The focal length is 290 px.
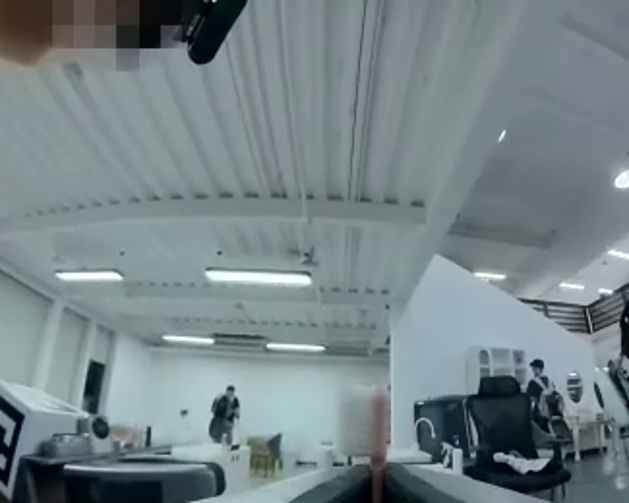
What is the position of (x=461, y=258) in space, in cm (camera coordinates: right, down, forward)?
(435.1, 6.7, 806.3)

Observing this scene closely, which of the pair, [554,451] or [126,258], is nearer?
[554,451]

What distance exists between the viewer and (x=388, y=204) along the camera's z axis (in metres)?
2.50

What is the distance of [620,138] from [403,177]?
18.217ft

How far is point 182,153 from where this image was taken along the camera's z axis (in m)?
2.25

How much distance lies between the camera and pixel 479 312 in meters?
4.04

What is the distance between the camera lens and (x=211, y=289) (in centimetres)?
431.5

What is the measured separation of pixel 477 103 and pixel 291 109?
3.597 feet

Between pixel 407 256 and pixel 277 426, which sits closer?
pixel 407 256

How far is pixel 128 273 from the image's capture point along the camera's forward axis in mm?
4136

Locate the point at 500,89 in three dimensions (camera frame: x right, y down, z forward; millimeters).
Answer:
(896, -892, 1286)

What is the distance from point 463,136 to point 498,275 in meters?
8.47

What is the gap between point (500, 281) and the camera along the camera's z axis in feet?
26.85

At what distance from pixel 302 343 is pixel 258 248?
9.389 ft

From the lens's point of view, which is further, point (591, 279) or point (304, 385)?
point (591, 279)

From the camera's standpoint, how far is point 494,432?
151.1 centimetres

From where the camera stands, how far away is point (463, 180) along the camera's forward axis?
72.55 inches

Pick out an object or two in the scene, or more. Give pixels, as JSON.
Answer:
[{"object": "toothbrush", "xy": [378, 436]}]
